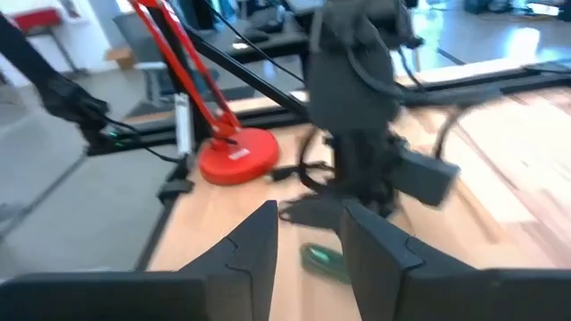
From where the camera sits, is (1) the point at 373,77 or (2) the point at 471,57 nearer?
(1) the point at 373,77

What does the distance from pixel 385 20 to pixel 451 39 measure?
396.1 centimetres

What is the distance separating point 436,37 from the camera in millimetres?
3585

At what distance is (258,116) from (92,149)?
15.04 inches

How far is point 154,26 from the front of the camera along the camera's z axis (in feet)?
1.320

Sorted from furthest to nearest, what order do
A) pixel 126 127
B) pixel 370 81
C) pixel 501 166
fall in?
pixel 126 127
pixel 501 166
pixel 370 81

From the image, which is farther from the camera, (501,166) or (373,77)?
(501,166)

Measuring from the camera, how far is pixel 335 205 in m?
0.215

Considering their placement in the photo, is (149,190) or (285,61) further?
(149,190)

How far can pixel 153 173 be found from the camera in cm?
214.2

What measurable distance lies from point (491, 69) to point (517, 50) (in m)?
3.026

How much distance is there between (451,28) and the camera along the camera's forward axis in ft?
12.368

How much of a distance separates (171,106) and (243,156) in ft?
6.933

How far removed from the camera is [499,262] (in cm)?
29.3

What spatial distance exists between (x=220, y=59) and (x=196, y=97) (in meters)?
0.107

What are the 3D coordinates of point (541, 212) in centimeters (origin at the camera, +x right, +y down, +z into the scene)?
(29.9, 5.8, 33.3)

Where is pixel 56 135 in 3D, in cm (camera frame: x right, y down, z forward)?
(-245.5, -29.2, 311.3)

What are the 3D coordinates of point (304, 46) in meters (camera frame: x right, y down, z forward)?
(0.075, -0.402, 1.001)

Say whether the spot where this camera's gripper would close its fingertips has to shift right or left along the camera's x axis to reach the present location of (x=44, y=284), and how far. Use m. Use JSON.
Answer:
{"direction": "left", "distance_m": 0.039}

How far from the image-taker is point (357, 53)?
193 millimetres

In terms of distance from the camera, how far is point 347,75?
0.641 ft

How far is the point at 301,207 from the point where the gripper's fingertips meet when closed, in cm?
12.5

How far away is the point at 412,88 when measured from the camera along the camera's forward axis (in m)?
0.608

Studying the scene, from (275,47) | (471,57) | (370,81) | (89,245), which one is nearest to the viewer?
(370,81)

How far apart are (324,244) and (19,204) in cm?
267.9

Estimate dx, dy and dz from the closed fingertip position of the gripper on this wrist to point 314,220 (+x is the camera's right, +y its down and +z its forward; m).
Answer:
(0.014, 0.027, 0.117)

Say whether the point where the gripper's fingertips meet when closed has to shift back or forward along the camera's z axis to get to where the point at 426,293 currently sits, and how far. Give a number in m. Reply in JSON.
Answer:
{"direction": "back", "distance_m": 0.055}
